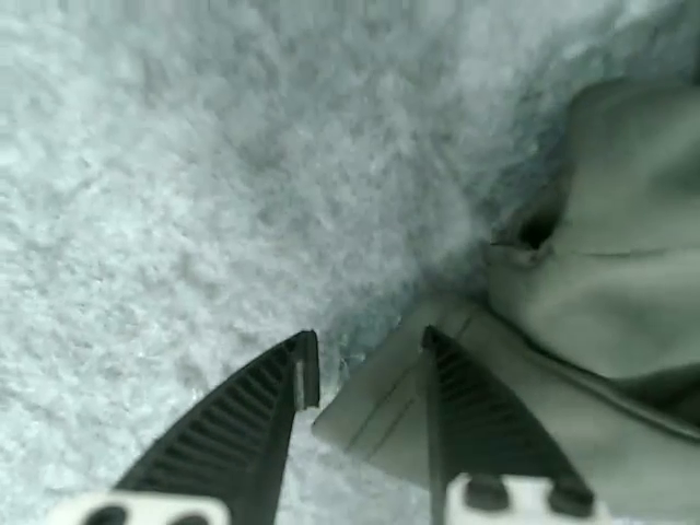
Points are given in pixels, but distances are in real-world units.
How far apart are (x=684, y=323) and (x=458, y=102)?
0.072 meters

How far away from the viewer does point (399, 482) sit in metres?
0.191

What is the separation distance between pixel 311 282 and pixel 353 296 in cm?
1.4

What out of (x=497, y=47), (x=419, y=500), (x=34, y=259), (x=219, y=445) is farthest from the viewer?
(x=419, y=500)

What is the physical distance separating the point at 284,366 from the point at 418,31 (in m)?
0.084

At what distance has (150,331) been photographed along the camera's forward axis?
154 mm

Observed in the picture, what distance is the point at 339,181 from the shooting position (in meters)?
0.131

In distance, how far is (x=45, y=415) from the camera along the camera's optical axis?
0.169m

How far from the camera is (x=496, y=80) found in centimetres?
12.0

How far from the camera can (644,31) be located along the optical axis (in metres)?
0.116

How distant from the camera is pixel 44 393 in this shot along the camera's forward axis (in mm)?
164

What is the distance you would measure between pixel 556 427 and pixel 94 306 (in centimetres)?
13.1

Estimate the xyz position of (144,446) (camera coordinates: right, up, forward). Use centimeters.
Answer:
(-7.3, -6.6, 17.9)

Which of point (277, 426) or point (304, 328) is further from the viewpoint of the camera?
point (304, 328)

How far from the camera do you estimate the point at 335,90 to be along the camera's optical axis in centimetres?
12.0

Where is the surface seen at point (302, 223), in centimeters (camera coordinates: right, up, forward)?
(-1.3, 1.1, 13.7)

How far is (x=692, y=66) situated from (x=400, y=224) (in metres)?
0.081

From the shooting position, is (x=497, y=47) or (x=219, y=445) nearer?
(x=219, y=445)

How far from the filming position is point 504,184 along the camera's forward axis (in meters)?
0.133

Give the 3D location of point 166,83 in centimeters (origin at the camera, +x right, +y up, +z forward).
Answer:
(-4.3, 4.3, 11.8)

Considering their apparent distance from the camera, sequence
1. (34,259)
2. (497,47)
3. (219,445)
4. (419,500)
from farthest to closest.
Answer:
(419,500) → (34,259) → (497,47) → (219,445)

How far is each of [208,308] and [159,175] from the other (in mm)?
43
